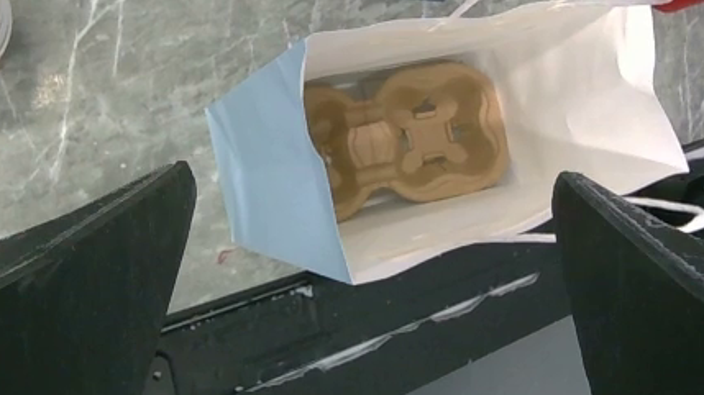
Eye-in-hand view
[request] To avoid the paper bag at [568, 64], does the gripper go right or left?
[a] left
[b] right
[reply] [a]
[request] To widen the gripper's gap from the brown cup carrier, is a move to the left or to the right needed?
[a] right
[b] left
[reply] [b]
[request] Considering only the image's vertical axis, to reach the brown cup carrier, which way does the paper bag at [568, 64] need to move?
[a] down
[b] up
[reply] [a]
